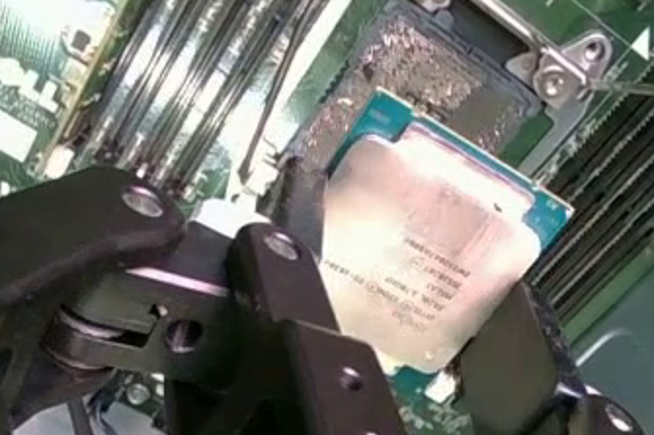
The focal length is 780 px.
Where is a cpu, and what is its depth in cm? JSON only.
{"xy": [440, 252], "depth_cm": 15.3}
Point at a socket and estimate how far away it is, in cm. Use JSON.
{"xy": [453, 63], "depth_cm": 21.0}
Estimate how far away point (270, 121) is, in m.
0.22
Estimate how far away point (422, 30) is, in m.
0.20
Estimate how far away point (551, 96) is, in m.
0.21
